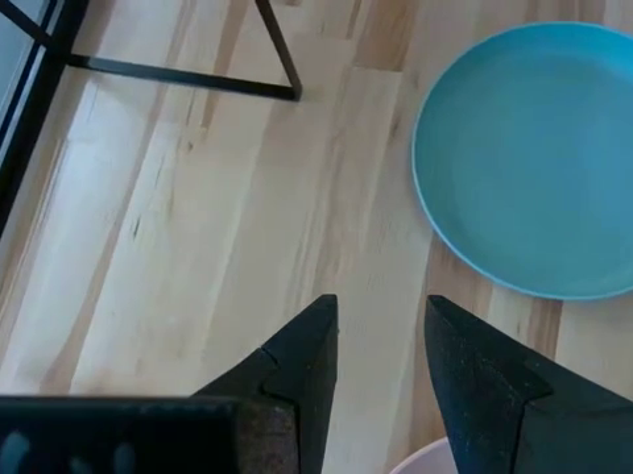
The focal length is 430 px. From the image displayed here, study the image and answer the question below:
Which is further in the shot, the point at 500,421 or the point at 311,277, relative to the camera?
the point at 311,277

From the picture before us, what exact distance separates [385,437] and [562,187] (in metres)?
0.200

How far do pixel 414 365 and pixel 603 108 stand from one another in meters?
0.217

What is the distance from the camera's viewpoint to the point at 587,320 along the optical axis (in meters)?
0.254

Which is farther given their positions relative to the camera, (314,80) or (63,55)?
(63,55)

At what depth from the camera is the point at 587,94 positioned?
0.281m

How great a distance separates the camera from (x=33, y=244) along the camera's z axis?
340 mm

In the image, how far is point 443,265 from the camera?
0.278m

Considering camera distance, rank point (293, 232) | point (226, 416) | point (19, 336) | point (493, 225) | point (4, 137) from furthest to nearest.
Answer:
point (4, 137), point (19, 336), point (293, 232), point (493, 225), point (226, 416)

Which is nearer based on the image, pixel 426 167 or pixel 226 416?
pixel 226 416

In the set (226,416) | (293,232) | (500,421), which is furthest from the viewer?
(293,232)

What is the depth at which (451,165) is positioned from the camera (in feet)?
0.939

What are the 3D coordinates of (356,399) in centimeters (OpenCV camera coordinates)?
(2.6, 10.4, 27.1)

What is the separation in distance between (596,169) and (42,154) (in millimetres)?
414

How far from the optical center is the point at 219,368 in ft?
0.961

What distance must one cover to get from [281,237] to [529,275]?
0.166 meters

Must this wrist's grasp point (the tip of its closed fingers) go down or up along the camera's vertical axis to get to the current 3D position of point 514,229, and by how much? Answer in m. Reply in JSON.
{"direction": "up", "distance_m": 0.025}

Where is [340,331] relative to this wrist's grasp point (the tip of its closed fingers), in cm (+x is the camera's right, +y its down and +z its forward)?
(-0.2, 4.2, 17.4)

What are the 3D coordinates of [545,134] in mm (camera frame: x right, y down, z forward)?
(157, -70, 281)

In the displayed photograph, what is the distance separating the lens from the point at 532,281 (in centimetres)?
25.7

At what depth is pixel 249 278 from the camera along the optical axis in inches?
11.89

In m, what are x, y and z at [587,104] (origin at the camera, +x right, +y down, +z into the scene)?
(0.187, -0.091, 0.280)

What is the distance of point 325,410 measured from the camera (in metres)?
0.081

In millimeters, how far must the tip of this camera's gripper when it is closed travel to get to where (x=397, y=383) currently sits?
180

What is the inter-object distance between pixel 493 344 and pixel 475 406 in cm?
1.1

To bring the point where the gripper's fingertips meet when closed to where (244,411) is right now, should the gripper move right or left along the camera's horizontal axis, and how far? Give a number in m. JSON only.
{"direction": "left", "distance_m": 0.024}

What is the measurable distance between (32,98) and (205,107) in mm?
141
